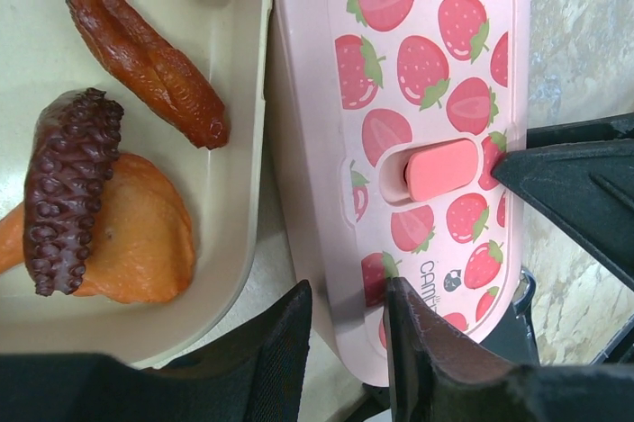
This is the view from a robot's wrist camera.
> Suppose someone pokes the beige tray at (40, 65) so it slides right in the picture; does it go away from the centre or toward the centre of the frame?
Toward the centre
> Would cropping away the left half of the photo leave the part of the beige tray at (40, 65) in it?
No
